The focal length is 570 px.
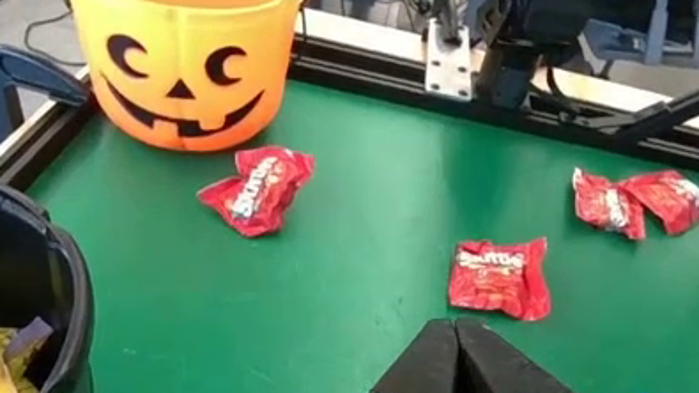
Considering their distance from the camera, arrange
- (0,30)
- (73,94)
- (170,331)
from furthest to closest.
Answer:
1. (0,30)
2. (73,94)
3. (170,331)

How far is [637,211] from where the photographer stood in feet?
1.683

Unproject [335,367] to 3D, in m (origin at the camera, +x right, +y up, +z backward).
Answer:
(-0.008, -0.107, -0.354)

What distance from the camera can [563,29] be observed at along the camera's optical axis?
0.509 metres

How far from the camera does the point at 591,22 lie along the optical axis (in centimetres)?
47.8

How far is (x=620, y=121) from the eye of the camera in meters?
0.589

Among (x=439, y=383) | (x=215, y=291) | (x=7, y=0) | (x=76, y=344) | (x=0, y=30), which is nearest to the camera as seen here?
(x=439, y=383)

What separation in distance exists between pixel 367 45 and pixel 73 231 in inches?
16.02

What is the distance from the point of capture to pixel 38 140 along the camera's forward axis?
46.7 cm

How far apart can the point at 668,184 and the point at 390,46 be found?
350 mm

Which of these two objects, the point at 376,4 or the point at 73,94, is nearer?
the point at 73,94

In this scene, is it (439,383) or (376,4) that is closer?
(439,383)

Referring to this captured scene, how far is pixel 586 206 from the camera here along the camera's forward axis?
50.7cm

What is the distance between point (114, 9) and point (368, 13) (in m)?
2.305

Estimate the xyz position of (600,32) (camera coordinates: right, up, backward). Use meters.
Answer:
(0.212, 0.138, -0.476)

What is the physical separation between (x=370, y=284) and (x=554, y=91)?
13.51 inches

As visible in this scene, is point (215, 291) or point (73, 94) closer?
point (215, 291)

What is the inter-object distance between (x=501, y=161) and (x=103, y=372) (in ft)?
1.281

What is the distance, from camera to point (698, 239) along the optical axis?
0.507 metres

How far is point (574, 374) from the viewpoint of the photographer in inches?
14.66

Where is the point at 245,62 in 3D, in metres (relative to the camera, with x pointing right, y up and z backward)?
(-0.074, 0.096, -0.436)

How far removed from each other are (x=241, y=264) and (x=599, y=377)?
10.30 inches

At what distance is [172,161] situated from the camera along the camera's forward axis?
483 millimetres
